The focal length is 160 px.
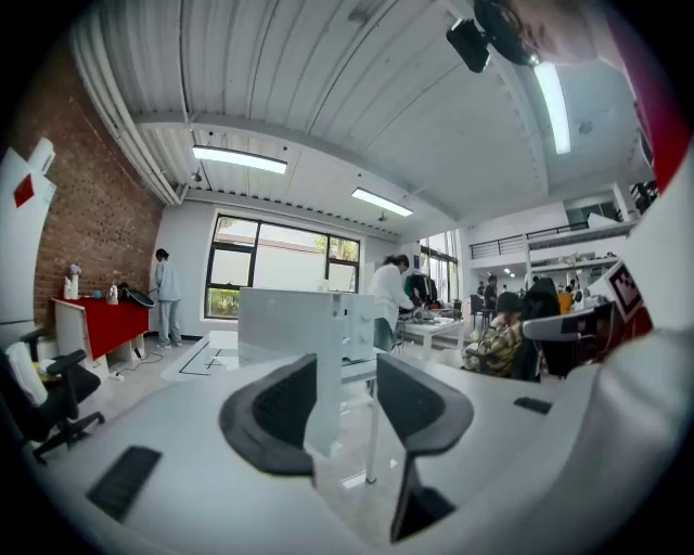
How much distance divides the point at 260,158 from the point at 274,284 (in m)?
2.359

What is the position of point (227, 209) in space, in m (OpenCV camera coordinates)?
(-2.369, -1.291, 2.649)

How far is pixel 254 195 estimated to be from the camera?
8.931ft

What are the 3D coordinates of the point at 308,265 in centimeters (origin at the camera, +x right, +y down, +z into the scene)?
(-89.7, -23.8, 361.5)

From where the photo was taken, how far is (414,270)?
4.734m

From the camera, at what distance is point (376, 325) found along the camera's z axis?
1357 millimetres

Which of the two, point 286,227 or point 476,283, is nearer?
point 286,227

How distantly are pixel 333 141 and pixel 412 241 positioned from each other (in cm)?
327.1

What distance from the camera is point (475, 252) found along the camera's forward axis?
4.424m

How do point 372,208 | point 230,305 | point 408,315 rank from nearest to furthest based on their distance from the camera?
point 408,315 < point 230,305 < point 372,208

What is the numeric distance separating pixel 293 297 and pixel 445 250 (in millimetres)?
5534

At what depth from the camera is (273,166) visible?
1.619 meters

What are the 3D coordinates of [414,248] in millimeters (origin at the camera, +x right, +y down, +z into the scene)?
(2045, -829, 4804)

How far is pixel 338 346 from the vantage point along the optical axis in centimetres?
19.2

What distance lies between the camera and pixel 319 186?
2.594 meters

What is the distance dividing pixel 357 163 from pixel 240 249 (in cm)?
267.3

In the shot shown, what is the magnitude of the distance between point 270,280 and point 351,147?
9.070ft

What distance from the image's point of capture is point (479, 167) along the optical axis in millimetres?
1741

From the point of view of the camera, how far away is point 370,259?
4.219m

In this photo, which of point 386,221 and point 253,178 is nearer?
point 253,178

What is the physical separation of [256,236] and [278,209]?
719 millimetres

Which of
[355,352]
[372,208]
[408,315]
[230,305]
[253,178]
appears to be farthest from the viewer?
[372,208]

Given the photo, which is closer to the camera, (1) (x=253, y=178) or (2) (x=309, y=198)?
(1) (x=253, y=178)
